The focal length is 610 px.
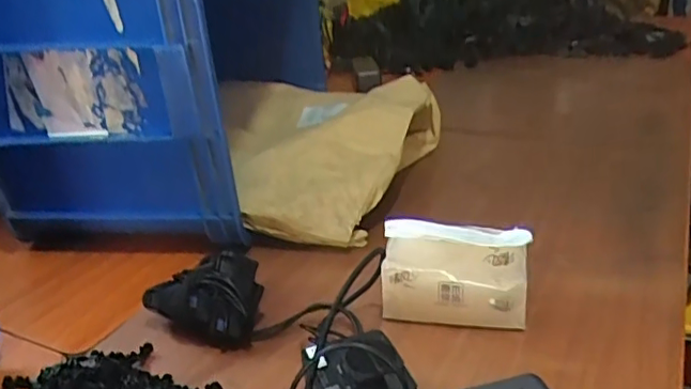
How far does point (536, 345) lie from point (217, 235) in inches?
15.06

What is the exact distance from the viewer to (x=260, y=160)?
79.8 centimetres

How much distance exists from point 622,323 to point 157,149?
51.2 cm

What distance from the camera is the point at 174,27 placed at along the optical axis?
62.5 cm

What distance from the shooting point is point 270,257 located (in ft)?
2.43

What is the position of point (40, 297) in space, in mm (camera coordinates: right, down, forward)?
(-347, 117, 693)

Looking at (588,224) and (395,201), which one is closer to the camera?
(588,224)

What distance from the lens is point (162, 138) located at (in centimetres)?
67.6

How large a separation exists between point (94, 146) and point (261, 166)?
0.20 metres

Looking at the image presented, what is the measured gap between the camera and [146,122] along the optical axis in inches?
26.95

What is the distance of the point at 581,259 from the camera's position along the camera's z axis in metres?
0.67

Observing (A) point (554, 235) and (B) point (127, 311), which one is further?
(A) point (554, 235)

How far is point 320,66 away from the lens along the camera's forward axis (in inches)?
50.08

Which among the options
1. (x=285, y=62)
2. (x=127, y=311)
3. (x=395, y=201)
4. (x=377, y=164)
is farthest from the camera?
(x=285, y=62)

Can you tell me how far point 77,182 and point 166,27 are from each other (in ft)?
0.74

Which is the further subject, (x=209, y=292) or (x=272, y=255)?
(x=272, y=255)

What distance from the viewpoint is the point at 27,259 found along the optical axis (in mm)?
783

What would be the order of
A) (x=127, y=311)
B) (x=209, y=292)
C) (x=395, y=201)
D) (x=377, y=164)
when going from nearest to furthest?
(x=209, y=292) < (x=127, y=311) < (x=377, y=164) < (x=395, y=201)

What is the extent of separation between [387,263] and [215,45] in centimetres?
89.5

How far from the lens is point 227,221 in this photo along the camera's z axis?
71.5 cm

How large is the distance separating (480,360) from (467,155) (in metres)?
0.54

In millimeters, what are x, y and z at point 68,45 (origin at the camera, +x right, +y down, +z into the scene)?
(-312, -168, 688)

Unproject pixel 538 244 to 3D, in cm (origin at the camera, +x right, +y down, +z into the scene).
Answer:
(21.7, 5.6, 68.4)
